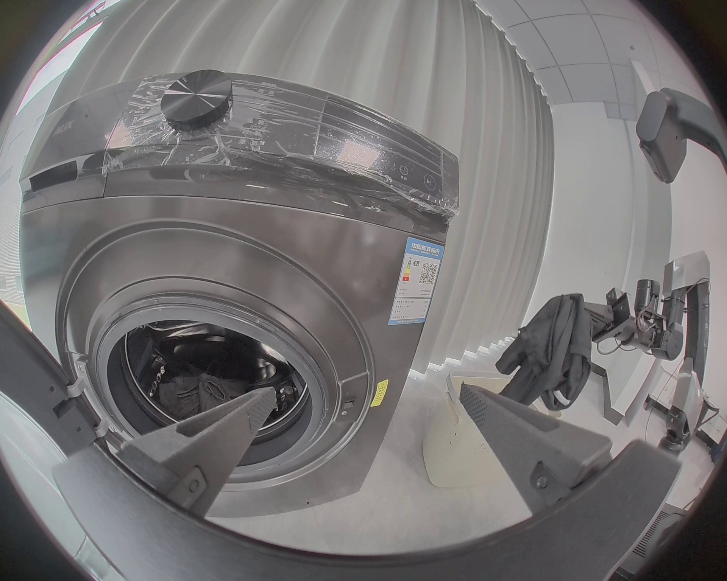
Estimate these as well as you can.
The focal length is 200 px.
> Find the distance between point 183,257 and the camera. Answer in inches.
Approx. 5.2 inches.
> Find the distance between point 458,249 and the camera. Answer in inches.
Approx. 34.9 inches.
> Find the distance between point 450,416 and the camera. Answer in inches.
Approx. 18.7 inches.
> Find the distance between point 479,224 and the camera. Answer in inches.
Approx. 36.2 inches.
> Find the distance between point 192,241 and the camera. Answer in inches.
Approx. 5.1 inches.
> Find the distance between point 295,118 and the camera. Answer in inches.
Approx. 5.0 inches.
